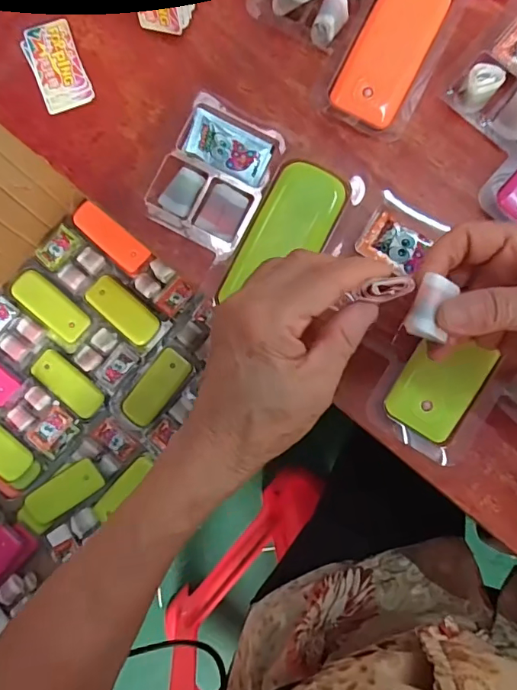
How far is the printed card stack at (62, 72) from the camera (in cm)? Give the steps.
Edge pixels: (39, 24), (72, 109)
Physical span: about 6.1 cm
Span in pixels = sqrt((72 - 39)^2 + (109 - 24)^2) = 91 px
Focal length: about 490 px
Depth = focal length * physical span / span in pixels = 490 * 6.1 / 91 = 32.8 cm
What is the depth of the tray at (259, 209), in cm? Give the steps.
Edge pixels: (163, 158), (323, 247)
Physical span: about 11.8 cm
Span in pixels = sqrt((323 - 163)^2 + (247 - 158)^2) = 183 px
Depth = focal length * physical span / span in pixels = 490 * 11.8 / 183 = 31.6 cm
